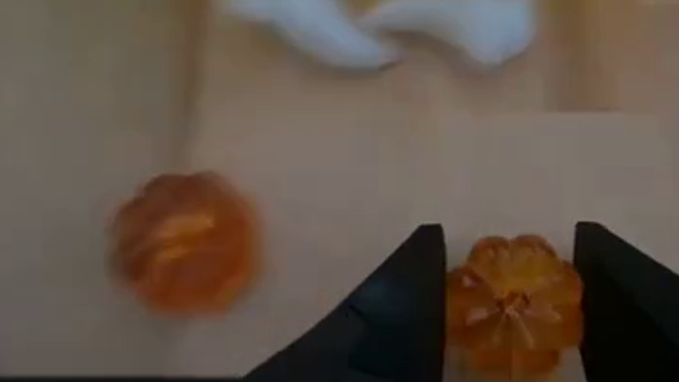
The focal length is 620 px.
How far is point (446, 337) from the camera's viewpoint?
0.097 meters

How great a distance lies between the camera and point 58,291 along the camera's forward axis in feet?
0.375

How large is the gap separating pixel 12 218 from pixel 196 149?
3.2 cm

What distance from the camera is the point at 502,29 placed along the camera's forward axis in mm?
113

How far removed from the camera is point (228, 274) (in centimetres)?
10.7

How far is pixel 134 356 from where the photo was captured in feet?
0.363

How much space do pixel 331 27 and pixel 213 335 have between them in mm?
58

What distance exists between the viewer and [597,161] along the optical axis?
0.381 feet

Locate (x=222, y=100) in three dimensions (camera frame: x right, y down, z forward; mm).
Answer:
(-22, -18, 123)

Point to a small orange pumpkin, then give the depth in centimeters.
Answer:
(515, 304), 9.3 centimeters

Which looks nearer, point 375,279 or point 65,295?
point 375,279

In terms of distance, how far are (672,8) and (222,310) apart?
11.1 cm

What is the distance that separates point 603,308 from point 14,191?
0.101 meters

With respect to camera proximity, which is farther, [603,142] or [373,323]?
[603,142]

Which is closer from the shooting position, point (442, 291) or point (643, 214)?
point (442, 291)

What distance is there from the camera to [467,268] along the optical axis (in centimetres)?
10.0

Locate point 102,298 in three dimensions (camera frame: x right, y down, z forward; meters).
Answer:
(-0.039, 0.018, 0.114)

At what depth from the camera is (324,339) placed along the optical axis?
6.9cm
